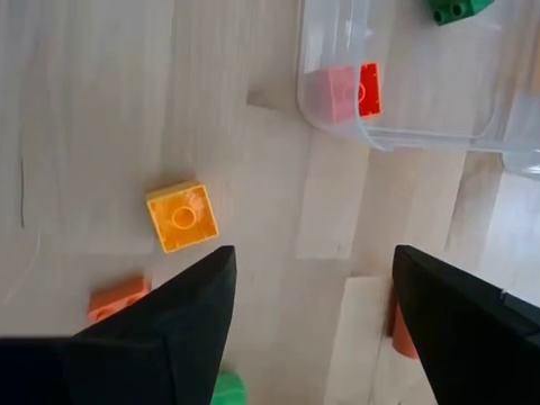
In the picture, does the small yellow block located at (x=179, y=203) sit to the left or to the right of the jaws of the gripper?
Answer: left
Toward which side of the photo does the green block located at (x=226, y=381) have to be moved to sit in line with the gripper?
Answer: right
